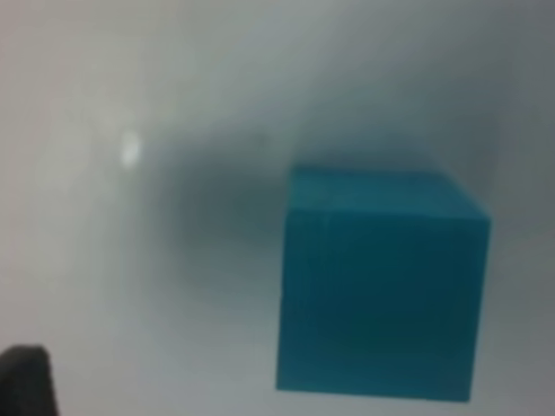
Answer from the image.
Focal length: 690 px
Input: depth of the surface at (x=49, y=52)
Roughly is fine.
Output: Roughly 16cm.
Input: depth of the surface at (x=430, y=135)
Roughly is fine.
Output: Roughly 17cm.
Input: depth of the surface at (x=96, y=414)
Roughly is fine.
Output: Roughly 18cm.
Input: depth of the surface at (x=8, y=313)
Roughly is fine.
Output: Roughly 18cm.
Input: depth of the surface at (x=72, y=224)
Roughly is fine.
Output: Roughly 17cm.
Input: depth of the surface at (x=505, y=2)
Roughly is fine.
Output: Roughly 16cm.
